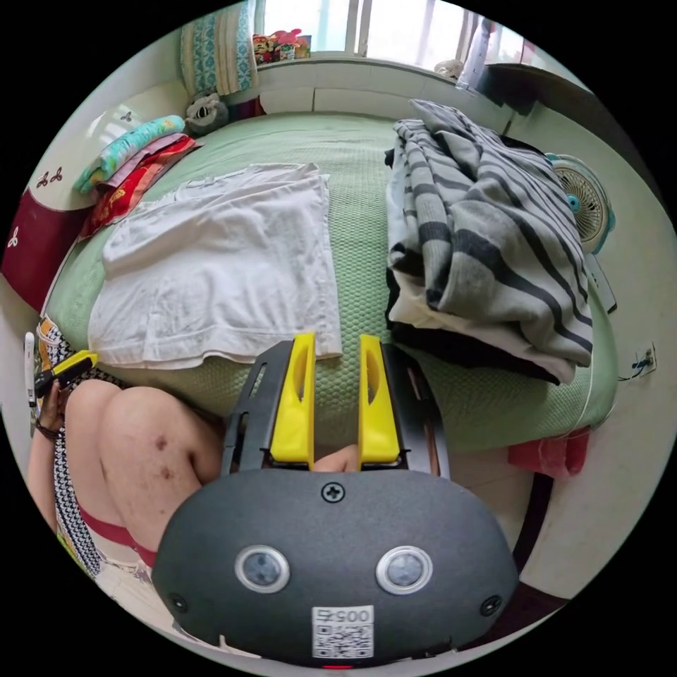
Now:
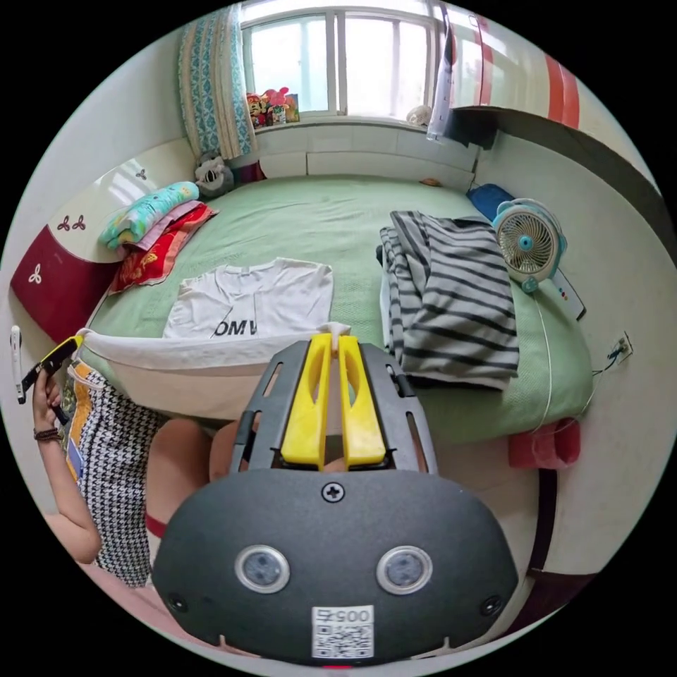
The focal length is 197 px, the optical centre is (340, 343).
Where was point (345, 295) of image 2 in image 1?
[337, 206]
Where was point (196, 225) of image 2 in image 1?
[174, 156]
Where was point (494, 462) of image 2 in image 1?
[493, 457]
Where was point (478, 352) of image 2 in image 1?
[564, 312]
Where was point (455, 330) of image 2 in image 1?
[544, 248]
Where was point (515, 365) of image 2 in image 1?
[591, 348]
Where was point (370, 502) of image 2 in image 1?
on the gripper
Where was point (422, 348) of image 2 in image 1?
[504, 251]
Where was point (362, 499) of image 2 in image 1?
on the gripper
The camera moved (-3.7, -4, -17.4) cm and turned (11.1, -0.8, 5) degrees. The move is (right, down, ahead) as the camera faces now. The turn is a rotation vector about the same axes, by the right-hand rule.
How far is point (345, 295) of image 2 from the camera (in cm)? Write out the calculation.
Match in image 1: (337, 206)
Lens distortion: too large to triangulate
Estimated depth ≈ 49.6 cm
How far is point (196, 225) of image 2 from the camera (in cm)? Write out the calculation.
Match in image 1: (174, 156)
Lens distortion: too large to triangulate
Estimated depth ≈ 73.5 cm
